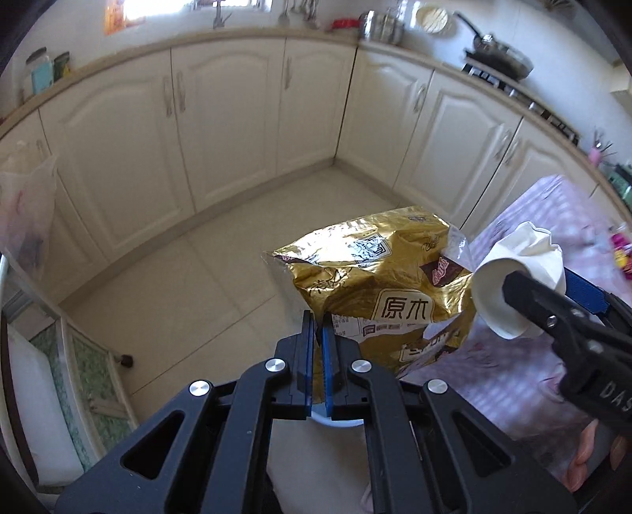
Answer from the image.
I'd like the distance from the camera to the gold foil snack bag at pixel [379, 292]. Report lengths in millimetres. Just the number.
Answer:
125
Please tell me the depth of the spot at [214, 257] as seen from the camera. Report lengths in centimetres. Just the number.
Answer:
90.1
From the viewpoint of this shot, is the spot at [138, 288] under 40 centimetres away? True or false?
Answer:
false
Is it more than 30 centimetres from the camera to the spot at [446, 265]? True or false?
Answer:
false
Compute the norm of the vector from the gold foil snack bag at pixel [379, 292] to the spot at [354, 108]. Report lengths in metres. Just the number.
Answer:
1.266
